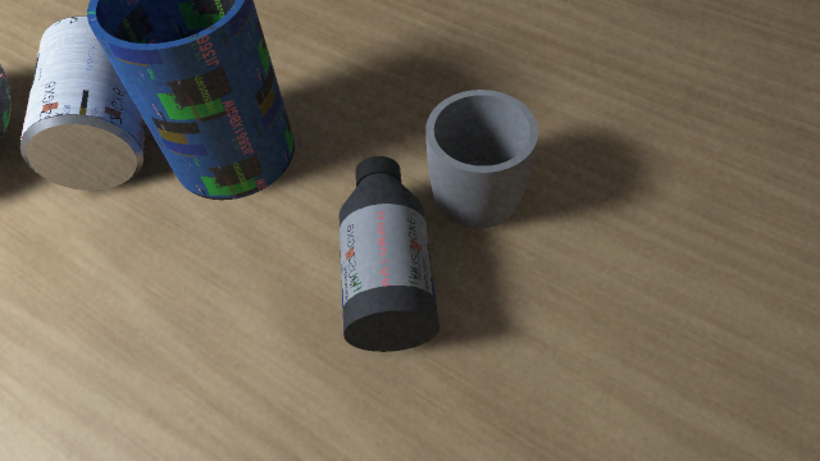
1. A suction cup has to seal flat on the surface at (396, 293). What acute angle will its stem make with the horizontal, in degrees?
79
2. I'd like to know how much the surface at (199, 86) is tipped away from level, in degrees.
90
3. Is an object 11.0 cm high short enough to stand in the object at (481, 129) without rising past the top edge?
No
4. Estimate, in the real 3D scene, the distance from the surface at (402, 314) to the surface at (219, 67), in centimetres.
17.4
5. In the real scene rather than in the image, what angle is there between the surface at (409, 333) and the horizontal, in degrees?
90
